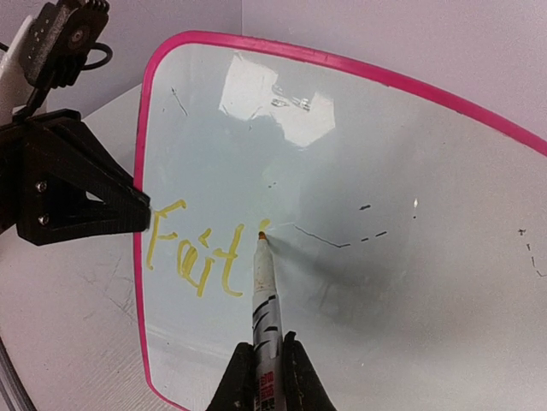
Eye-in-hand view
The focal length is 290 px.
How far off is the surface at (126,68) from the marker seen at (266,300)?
They're about 62.7 cm apart.

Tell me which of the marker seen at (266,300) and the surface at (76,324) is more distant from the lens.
The surface at (76,324).

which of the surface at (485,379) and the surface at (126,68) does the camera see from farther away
The surface at (126,68) is deeper.

